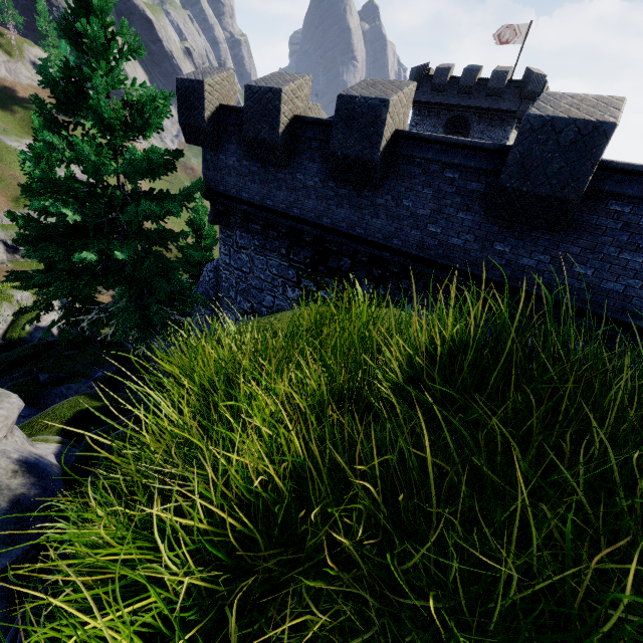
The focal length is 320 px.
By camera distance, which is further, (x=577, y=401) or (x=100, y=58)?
(x=100, y=58)

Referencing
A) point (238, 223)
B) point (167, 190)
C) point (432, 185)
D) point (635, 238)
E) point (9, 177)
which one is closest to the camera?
point (635, 238)

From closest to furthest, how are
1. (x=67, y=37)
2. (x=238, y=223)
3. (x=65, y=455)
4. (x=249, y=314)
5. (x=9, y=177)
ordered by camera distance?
(x=65, y=455) → (x=67, y=37) → (x=238, y=223) → (x=249, y=314) → (x=9, y=177)

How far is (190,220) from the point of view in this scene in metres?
23.9

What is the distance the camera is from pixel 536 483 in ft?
4.45

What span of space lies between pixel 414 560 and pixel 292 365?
1510 mm

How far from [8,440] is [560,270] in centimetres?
920

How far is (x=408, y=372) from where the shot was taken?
7.22ft

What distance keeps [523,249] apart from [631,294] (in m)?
2.01

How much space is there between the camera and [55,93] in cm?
870

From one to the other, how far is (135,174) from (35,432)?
7.09m

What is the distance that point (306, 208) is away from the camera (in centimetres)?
948

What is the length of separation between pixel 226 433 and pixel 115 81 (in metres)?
11.2

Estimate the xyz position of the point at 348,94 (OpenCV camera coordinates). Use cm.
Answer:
(60, -510, 724)

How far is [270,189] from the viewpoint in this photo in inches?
393

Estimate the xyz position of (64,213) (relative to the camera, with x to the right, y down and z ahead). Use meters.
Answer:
(-6.70, -2.82, 8.39)

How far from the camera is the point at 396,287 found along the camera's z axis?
9.12 m

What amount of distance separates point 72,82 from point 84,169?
266cm

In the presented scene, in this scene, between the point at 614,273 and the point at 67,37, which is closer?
the point at 614,273

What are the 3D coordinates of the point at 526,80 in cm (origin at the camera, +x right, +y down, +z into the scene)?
(1718, -2013, 2689)

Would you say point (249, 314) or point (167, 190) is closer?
point (167, 190)

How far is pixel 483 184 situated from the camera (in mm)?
6789

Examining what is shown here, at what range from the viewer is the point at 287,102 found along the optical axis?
839 cm
